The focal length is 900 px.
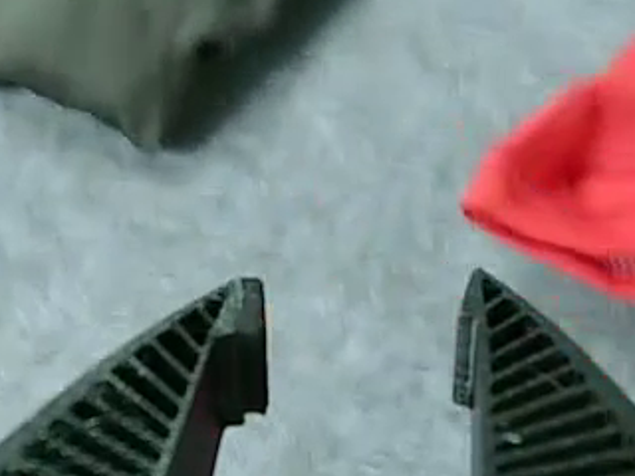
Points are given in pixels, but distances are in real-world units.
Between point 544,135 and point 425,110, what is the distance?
57 mm

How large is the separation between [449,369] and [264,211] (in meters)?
0.075

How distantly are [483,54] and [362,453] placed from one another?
0.398ft

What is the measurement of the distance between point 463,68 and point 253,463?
134 millimetres

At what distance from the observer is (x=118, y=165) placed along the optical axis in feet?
1.011

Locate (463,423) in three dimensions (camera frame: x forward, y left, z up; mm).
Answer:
(257, -40, -51)

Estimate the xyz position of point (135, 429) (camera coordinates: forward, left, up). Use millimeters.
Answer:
(102, 20, -21)

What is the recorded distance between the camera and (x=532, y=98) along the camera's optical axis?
0.257 m

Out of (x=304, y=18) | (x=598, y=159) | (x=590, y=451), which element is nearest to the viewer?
(x=590, y=451)

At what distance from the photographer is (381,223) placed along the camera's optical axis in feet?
0.889

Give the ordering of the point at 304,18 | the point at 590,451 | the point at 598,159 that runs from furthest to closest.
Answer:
the point at 304,18 > the point at 598,159 > the point at 590,451

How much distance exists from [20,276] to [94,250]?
31mm

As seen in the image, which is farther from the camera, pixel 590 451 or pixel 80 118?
pixel 80 118

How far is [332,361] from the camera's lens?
273mm

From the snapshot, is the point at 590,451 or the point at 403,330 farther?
the point at 403,330

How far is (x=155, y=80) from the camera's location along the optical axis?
0.904 feet

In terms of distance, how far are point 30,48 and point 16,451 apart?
0.698 feet

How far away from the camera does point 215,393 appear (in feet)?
0.399

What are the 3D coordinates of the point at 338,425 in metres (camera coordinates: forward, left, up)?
(0.271, -0.006, -0.055)

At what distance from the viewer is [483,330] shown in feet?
0.404

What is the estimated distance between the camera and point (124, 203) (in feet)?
1.001

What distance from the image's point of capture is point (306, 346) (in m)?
0.276
